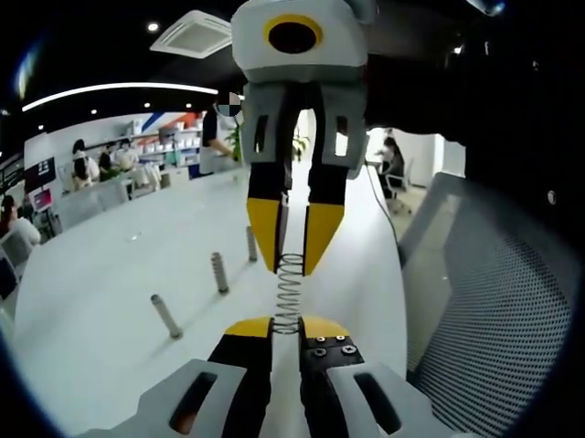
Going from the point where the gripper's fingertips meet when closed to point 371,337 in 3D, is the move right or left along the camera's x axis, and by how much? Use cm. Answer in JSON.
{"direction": "right", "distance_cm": 8.1}

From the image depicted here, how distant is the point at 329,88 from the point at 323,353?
14.6 centimetres

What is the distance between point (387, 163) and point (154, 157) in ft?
15.11

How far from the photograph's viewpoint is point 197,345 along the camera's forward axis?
15.6 cm

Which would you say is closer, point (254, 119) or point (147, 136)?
point (254, 119)

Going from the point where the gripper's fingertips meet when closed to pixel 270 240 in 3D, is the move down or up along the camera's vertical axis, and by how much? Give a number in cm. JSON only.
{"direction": "up", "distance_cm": 5.0}

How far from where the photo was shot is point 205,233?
1.353ft

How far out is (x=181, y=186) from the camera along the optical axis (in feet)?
3.44

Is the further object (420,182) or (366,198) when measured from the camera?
(420,182)

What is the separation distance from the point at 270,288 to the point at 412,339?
7.68 inches

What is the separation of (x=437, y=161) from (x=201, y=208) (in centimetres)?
500.3

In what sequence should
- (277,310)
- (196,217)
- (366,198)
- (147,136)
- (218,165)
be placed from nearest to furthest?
(277,310) < (196,217) < (366,198) < (218,165) < (147,136)

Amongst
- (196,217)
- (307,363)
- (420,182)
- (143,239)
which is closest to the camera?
(307,363)

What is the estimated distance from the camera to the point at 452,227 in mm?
211

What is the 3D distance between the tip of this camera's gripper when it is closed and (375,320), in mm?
126

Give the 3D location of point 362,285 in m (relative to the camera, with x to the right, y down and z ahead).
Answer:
(0.099, 0.081, 0.245)

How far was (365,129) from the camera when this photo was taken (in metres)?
0.10

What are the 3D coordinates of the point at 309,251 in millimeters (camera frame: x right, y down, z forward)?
(11, 15, 112)

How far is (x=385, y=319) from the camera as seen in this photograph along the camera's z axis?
0.18 meters

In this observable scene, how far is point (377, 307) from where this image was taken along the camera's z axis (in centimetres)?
20.5

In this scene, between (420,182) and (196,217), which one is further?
(420,182)

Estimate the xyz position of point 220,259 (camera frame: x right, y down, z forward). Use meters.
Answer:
(-0.083, 0.040, 0.221)

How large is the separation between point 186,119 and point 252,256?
553.1cm

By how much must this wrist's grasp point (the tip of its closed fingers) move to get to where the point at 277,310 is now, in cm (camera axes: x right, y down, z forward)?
(-1.8, 4.0, 9.5)

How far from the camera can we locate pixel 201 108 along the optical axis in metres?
4.22

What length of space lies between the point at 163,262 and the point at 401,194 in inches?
173.65

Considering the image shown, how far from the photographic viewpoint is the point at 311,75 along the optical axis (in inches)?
3.72
